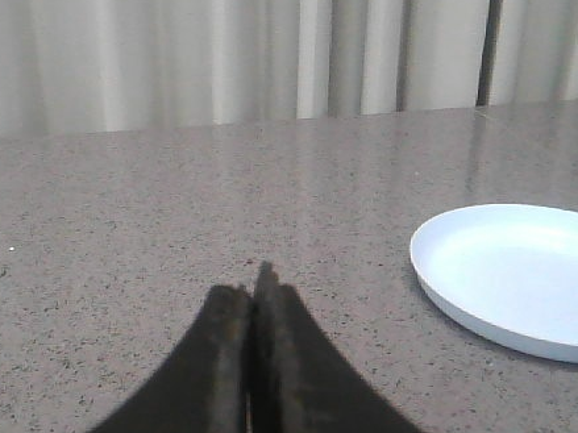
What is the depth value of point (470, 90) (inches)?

33.8 inches

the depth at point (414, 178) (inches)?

25.4 inches

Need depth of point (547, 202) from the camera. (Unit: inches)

23.5 inches

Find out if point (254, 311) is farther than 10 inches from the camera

no

